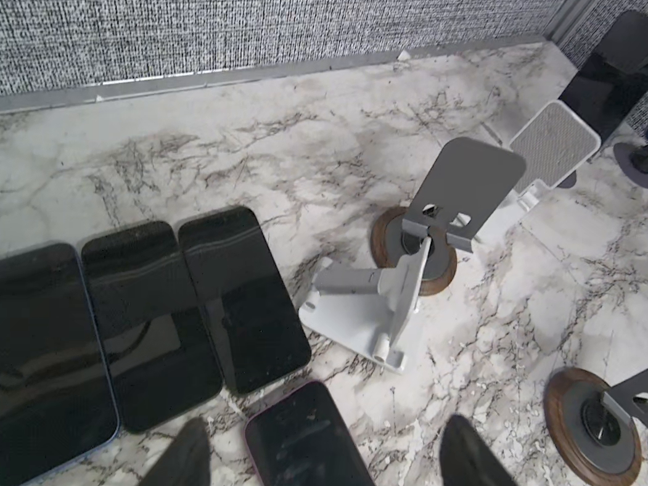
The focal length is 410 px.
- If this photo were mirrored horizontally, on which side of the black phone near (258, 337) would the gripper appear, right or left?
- Left.
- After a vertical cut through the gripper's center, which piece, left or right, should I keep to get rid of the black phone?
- Right.
